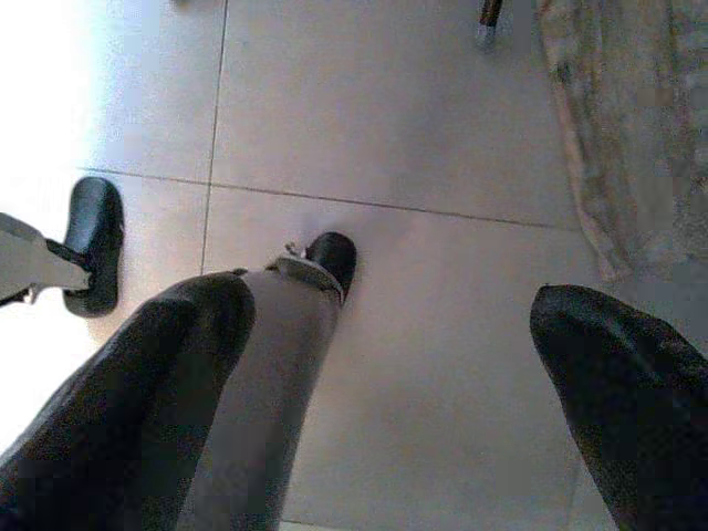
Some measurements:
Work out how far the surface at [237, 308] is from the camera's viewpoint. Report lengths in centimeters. around 9.4 cm
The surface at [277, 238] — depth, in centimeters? around 61.0 cm
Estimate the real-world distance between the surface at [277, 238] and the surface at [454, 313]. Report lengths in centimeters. around 26.4 cm
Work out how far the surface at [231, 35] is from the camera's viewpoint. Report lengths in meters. around 0.571 m
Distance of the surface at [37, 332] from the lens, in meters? around 0.637 m
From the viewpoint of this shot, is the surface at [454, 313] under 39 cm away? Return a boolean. false
